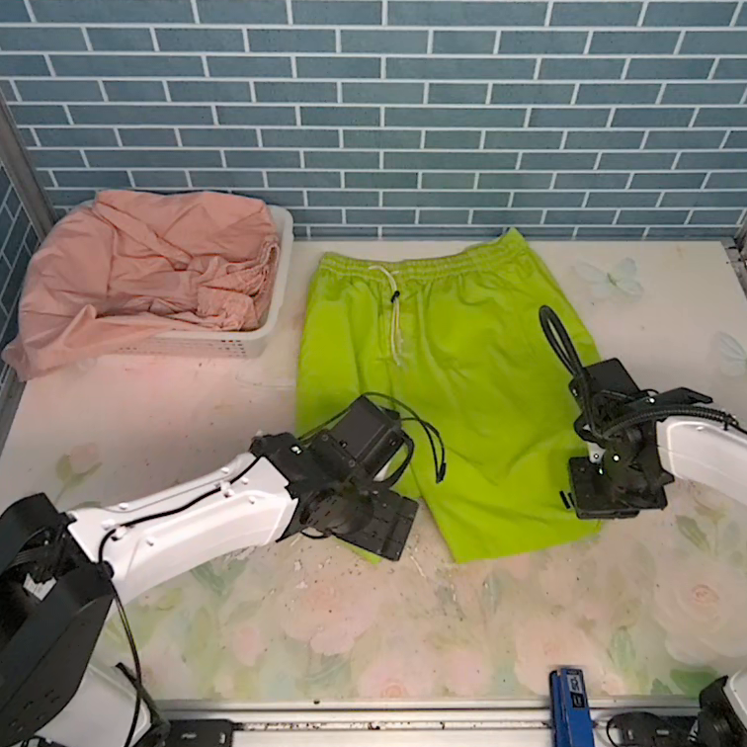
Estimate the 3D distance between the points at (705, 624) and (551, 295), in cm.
50.0
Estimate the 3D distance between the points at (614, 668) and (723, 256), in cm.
73.0
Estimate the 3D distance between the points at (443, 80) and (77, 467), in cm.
74.0
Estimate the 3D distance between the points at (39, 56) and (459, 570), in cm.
89.9
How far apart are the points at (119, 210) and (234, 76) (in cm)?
29.0
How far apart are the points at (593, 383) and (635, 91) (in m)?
0.511
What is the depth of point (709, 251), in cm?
124.7
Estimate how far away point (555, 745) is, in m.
0.758
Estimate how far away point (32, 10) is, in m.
0.972
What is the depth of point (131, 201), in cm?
115.9
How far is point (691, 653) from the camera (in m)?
0.827
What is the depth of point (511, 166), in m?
1.173
